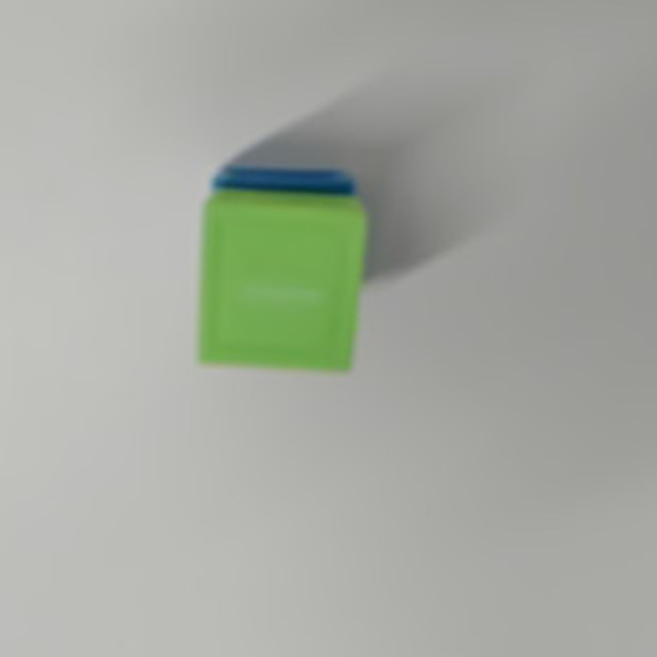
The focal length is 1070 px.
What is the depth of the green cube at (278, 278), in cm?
35.2
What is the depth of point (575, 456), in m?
0.483
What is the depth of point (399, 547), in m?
0.496
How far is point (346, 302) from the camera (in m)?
0.358
